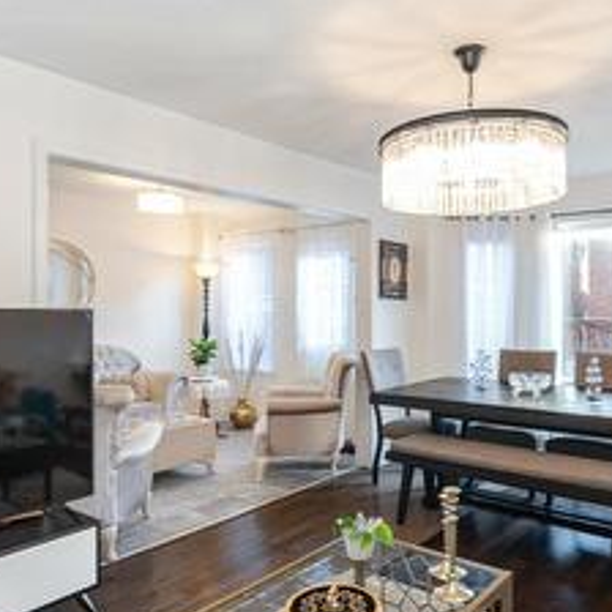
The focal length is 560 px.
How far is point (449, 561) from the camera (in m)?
1.862
